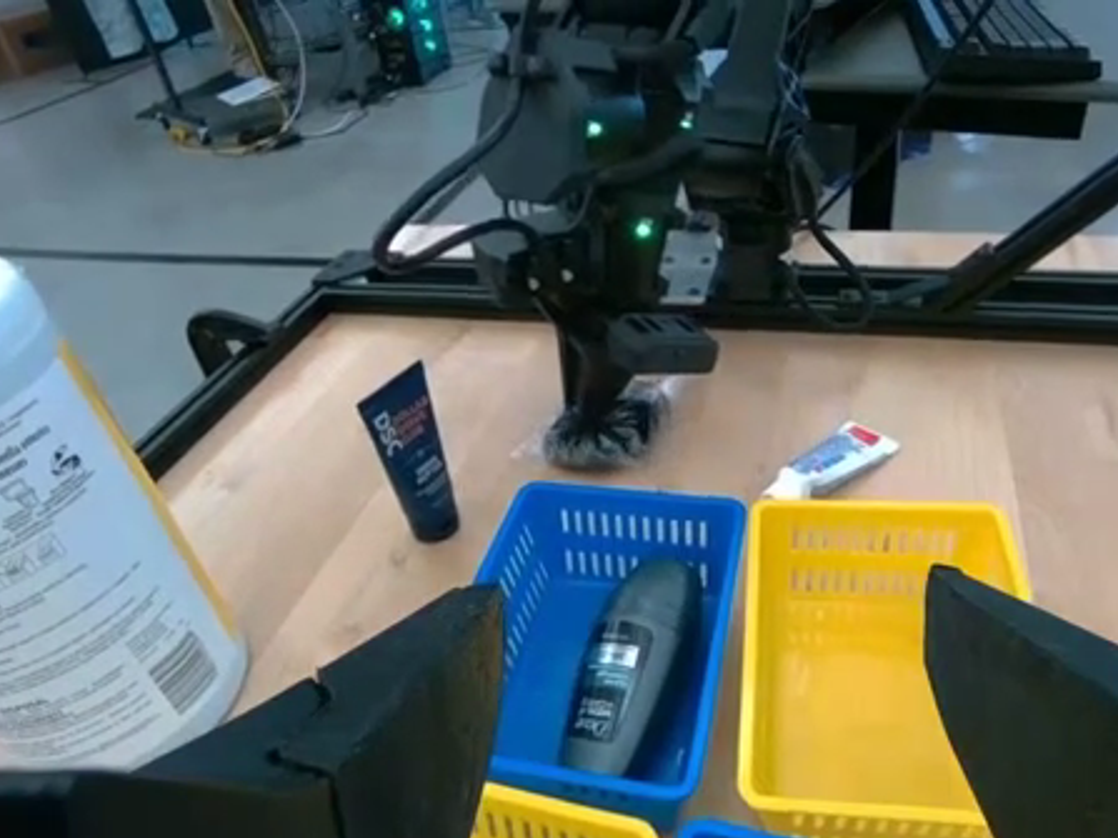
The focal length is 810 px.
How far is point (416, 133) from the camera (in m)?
3.902
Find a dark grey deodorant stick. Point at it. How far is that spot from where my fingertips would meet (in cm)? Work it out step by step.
Where the fingertips would meet: pixel (709, 600), depth ≈ 11.0 cm
Dark grey deodorant stick: pixel (646, 626), depth ≈ 34.9 cm
Forward = object depth - fingertip depth = 34.9 - 11.0 = 23.9 cm
Right of the fingertips ≈ -0.5 cm
Down from the fingertips ≈ 5.3 cm
Straight-line distance = sqrt(forward^2 + right^2 + down^2) = sqrt(23.9^2 + (-0.5)^2 + 5.3^2) = 24.5 cm
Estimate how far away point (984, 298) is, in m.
0.566
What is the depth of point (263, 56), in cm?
426.0
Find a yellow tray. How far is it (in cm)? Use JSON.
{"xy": [854, 784], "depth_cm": 32.8}
